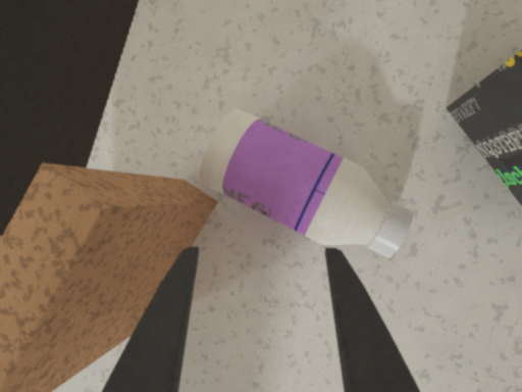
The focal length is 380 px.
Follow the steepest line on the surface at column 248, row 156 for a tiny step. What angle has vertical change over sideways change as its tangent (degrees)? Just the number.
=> 4
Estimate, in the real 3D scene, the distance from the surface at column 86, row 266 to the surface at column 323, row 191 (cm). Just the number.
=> 11.7
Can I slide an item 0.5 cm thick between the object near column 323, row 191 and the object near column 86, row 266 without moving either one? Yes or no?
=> Yes
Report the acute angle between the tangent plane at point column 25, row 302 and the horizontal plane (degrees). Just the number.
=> 0
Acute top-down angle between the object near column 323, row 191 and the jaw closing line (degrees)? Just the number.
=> 26
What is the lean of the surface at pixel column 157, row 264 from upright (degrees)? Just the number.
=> 0
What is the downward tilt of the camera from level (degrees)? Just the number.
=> 80
